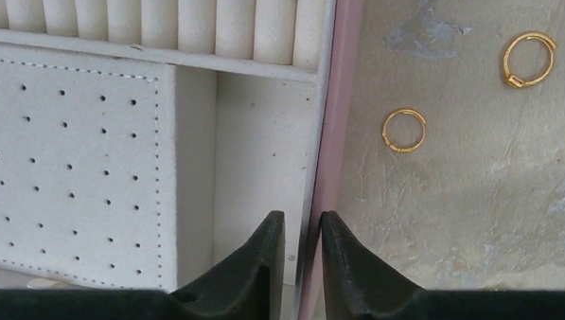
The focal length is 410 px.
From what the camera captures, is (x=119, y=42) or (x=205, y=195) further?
(x=205, y=195)

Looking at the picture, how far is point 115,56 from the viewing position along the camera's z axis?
0.14 metres

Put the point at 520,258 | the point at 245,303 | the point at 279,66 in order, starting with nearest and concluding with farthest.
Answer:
the point at 245,303
the point at 279,66
the point at 520,258

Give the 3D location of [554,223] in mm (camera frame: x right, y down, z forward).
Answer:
(134, 31, 193)

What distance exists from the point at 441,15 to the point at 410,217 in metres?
0.10

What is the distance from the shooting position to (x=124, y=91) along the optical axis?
147 mm

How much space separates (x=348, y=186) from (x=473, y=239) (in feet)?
0.23

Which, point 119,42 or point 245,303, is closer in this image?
point 245,303

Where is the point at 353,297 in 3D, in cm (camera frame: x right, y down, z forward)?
(1.2, 2.4, 7.0)

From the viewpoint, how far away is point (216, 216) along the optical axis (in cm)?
18.9

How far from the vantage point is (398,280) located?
0.08 metres

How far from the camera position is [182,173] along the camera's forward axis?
0.15 metres

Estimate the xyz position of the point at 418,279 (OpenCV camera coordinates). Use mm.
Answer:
(75, 66, 219)

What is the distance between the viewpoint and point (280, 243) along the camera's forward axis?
11.9cm

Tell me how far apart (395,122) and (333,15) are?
9.7 centimetres

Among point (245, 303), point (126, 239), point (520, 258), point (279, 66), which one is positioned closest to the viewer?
point (245, 303)

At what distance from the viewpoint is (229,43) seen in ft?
0.45

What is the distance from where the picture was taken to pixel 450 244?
0.21 meters

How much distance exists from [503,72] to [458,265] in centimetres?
10.1

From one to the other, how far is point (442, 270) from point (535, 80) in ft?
0.34

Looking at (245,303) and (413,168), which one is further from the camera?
(413,168)

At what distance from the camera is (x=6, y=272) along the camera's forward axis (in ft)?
0.60
